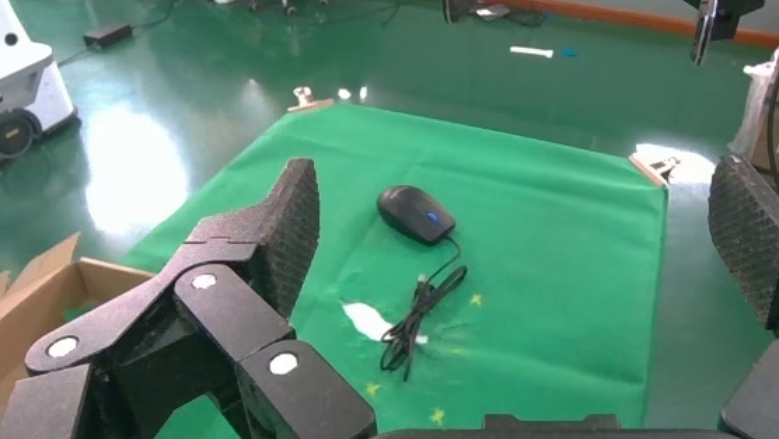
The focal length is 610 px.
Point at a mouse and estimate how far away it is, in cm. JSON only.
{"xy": [412, 212], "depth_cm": 73.2}
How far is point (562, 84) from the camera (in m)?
2.734
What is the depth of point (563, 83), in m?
2.735
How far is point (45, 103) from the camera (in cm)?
222.8
